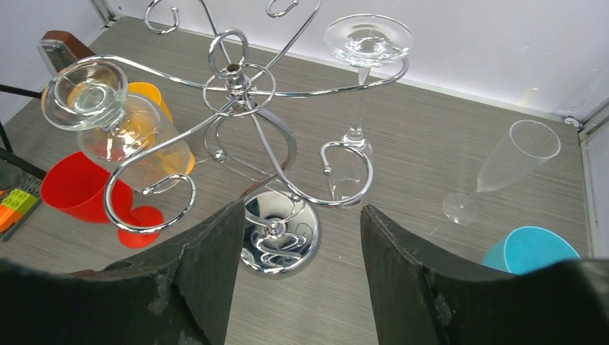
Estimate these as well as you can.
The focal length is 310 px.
Input: From the camera's viewpoint, is pixel (283, 220) closer in than pixel (498, 290)?
A: No B: Yes
Output: A
Input: From the camera's viewpoint, is pixel (432, 186) closer in than pixel (241, 300)?
A: Yes B: No
Output: B
Input: What's the range from the camera to pixel (165, 233)?
A: 51.5 cm B: 28.9 cm
Output: A
Input: How far away does pixel (163, 216) sit from the point where this was shot?
A: 110.5 cm B: 53.0 cm C: 230.6 cm D: 25.4 cm
Output: B
Input: Depth to pixel (566, 157), please.
A: 35.1 cm B: 59.0 cm C: 99.5 cm
Output: B
